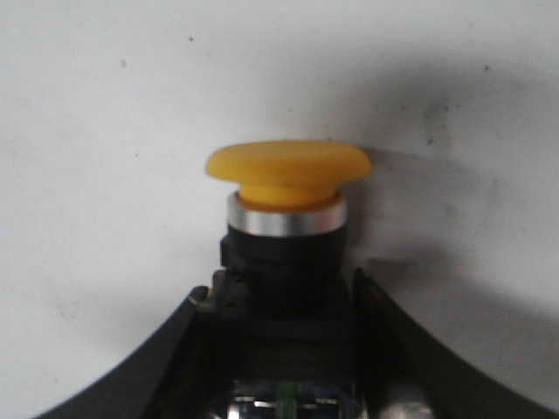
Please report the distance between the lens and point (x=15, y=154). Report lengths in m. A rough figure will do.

0.14m

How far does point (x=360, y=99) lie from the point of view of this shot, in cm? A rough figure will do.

12cm

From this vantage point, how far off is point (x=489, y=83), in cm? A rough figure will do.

11cm

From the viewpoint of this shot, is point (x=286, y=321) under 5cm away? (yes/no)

no

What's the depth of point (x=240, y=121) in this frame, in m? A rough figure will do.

0.12m

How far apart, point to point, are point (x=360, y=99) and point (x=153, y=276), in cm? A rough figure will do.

8cm

